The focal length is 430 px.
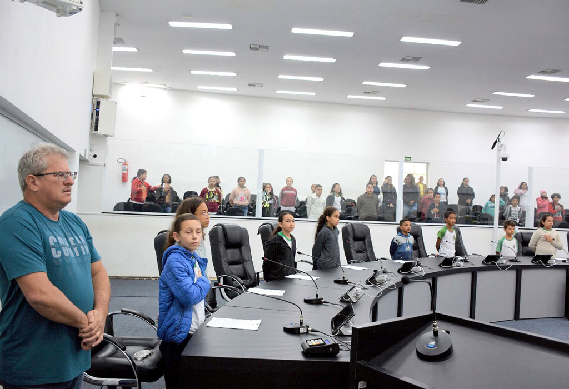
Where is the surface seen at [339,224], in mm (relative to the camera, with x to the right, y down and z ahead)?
(1022, 560, 7867)

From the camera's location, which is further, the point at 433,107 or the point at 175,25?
the point at 433,107

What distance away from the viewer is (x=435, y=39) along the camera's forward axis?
253 inches

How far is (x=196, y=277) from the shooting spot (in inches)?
87.7

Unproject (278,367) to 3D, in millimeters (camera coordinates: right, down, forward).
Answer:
(-24, 638, 1575)

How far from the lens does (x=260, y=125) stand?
1053 centimetres

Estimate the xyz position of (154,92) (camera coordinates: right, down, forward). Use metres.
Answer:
(-3.06, -2.41, 10.05)

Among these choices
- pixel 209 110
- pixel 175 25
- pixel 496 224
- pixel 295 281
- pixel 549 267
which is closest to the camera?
pixel 295 281

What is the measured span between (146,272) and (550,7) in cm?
682

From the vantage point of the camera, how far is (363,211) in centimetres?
805

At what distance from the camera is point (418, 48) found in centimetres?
679

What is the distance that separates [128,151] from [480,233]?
6774mm

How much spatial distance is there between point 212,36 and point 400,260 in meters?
4.42

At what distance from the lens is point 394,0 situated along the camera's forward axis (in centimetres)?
534

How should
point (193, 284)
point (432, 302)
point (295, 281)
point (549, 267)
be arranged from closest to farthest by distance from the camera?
1. point (432, 302)
2. point (193, 284)
3. point (295, 281)
4. point (549, 267)

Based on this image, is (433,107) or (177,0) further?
(433,107)

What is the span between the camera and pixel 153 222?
6957 mm

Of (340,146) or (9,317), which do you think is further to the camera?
(340,146)

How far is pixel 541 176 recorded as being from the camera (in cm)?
903

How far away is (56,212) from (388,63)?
6.98 meters

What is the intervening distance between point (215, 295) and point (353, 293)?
46.9 inches

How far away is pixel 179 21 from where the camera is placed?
20.5 feet

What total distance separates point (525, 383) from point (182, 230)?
1697 millimetres
